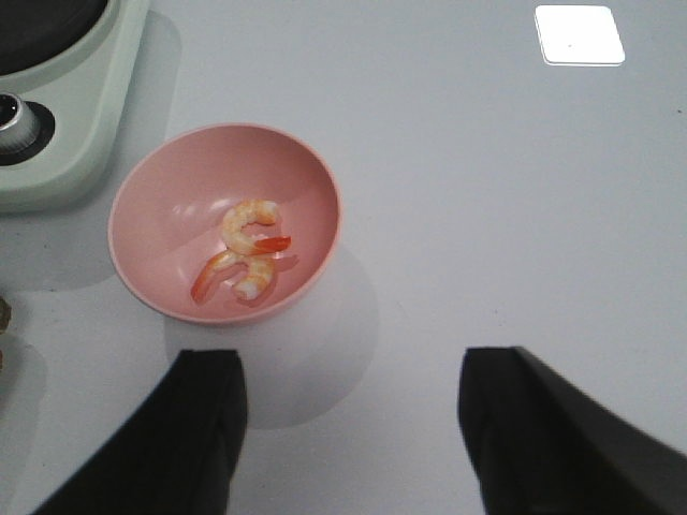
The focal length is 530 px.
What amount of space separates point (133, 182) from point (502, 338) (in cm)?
24.8

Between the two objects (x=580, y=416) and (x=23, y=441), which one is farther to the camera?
(x=23, y=441)

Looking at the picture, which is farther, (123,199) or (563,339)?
(563,339)

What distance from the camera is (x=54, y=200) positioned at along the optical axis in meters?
0.336

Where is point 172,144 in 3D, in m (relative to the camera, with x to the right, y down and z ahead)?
(-0.105, -0.063, 0.331)

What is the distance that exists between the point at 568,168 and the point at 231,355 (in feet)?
1.162

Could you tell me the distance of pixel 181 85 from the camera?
0.434m

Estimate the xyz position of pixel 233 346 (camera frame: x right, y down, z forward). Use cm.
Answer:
(-6.8, 6.4, 33.5)

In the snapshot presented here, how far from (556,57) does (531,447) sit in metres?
0.445

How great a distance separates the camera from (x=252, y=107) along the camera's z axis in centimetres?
42.5

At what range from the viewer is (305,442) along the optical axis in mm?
309

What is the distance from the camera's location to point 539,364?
9.9 cm

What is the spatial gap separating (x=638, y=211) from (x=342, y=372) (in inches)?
9.50

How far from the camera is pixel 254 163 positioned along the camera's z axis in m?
0.352

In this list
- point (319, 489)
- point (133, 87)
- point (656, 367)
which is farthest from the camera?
point (133, 87)

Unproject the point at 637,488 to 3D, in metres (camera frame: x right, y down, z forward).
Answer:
(0.037, 0.030, 0.066)

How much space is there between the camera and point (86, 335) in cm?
33.7

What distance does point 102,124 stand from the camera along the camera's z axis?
343mm

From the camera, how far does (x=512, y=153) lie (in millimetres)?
405

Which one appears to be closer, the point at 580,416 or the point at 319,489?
the point at 580,416

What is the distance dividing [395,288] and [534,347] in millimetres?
94

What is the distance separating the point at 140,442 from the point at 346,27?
1.456 feet

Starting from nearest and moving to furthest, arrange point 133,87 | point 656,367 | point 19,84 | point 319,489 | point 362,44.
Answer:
point 319,489 < point 656,367 < point 19,84 < point 133,87 < point 362,44
